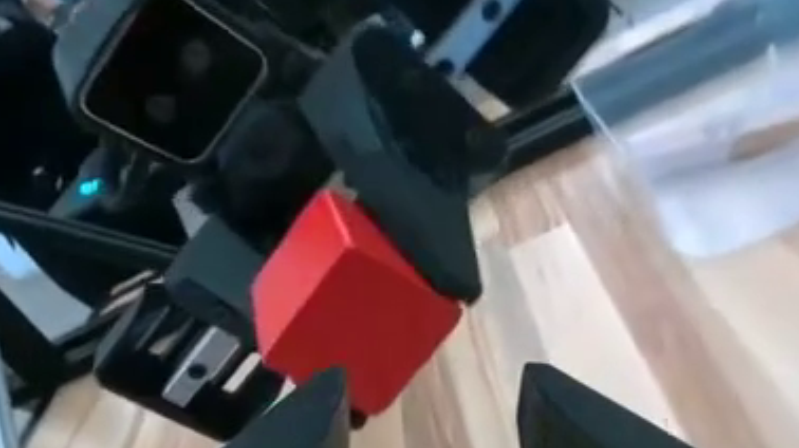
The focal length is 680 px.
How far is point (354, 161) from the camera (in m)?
0.162
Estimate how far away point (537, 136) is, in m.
0.552
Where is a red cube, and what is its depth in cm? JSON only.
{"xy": [351, 313], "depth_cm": 13.2}
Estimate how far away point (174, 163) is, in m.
0.208
